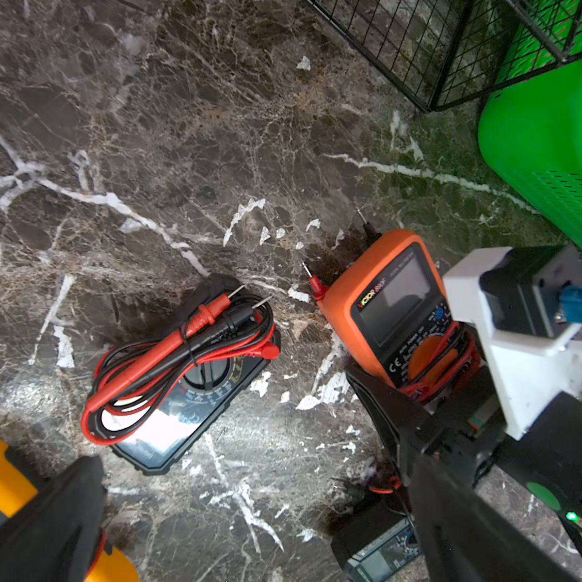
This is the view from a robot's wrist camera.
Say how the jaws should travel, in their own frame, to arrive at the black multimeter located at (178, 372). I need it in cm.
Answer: Left: 4.2 centimeters, down: 3.0 centimeters, forward: 7.8 centimeters
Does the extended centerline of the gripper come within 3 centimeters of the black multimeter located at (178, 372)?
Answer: No
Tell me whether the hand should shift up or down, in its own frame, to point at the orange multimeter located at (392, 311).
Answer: Down
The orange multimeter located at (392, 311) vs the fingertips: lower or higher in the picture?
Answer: Higher
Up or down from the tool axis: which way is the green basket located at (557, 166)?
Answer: Up
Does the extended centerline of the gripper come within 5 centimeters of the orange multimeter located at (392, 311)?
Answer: No
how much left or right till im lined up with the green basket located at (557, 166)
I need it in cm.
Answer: Right: 21.1 centimeters
